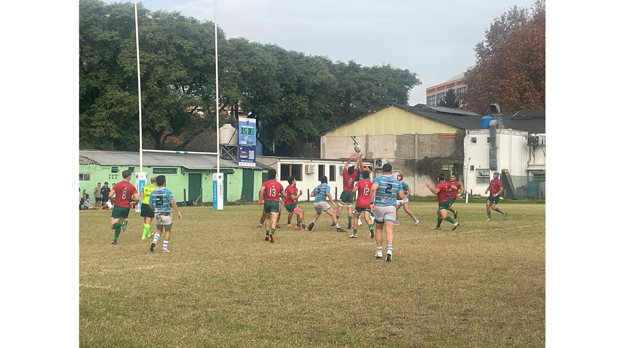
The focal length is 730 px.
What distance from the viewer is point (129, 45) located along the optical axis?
42.1m

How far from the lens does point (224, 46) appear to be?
159 ft

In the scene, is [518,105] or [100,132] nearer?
[100,132]

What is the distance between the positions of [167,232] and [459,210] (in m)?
21.0

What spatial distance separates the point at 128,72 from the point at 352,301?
3507 cm

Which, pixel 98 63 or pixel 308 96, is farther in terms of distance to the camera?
pixel 308 96

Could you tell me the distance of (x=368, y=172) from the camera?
55.5ft

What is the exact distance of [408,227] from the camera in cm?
2267

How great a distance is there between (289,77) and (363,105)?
8.13m

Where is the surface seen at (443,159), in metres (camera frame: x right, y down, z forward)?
(9.20, -1.00, 51.31)

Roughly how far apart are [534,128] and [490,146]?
122 inches

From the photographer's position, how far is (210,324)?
8.16m

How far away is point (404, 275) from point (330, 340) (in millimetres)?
4642

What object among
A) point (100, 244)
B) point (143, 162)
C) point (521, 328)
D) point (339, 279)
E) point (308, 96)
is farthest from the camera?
point (308, 96)

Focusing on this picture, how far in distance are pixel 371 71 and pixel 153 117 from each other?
24.6 m

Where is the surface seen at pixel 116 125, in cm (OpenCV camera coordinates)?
(-1161, -290, 4353)

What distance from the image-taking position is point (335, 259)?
46.2ft

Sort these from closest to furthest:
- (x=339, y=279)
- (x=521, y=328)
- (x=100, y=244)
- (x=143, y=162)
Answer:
(x=521, y=328) < (x=339, y=279) < (x=100, y=244) < (x=143, y=162)

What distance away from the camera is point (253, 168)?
44688 mm

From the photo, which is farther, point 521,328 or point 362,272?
point 362,272

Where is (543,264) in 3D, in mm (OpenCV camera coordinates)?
(4176, 1638, 13249)

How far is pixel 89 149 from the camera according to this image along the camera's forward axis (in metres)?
41.4

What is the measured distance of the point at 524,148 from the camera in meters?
49.8
